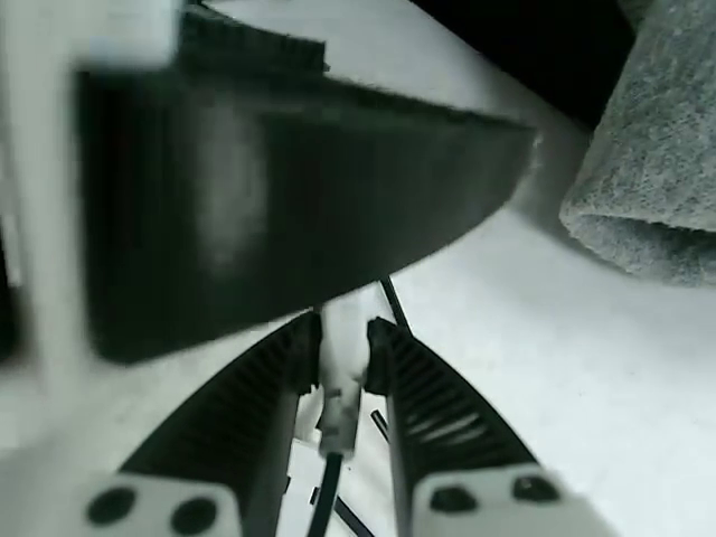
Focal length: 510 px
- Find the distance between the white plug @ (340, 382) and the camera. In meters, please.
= 0.125
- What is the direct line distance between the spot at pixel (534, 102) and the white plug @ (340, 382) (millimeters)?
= 343
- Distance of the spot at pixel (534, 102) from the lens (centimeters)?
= 39.6
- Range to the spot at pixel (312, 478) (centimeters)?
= 22.8
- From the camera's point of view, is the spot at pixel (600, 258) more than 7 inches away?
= yes
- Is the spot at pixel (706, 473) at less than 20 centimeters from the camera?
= no
